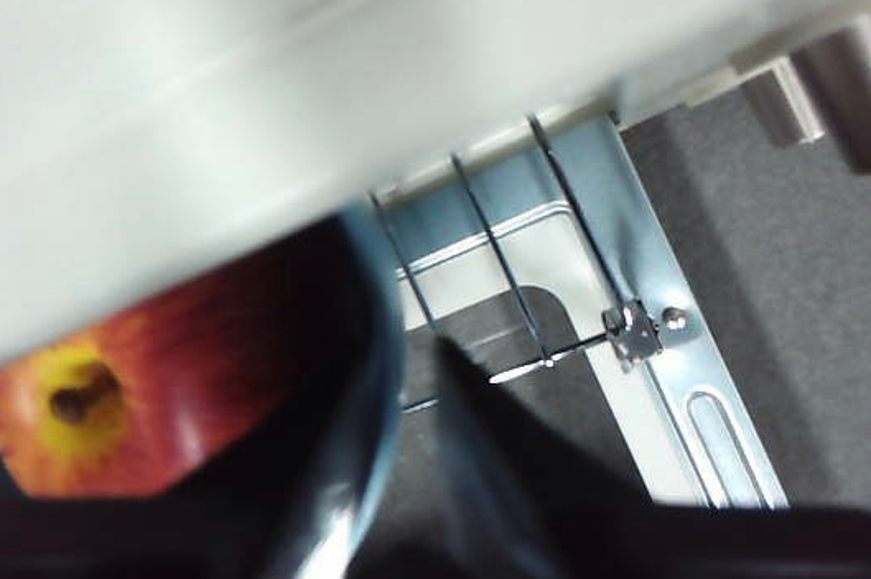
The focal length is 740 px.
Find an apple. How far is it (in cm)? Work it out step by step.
Location: (117, 408)
Edges: (5, 463), (339, 311)
Apparent size = √((339 − 5)² + (463 − 311)²) = 367 px
True size ≈ 7.5 cm
Depth = focal length × true size / apparent size = 740 × 7.5 / 367 = 15.1 cm
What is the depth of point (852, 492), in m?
0.235
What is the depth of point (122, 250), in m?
0.058
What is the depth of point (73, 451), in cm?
14.3
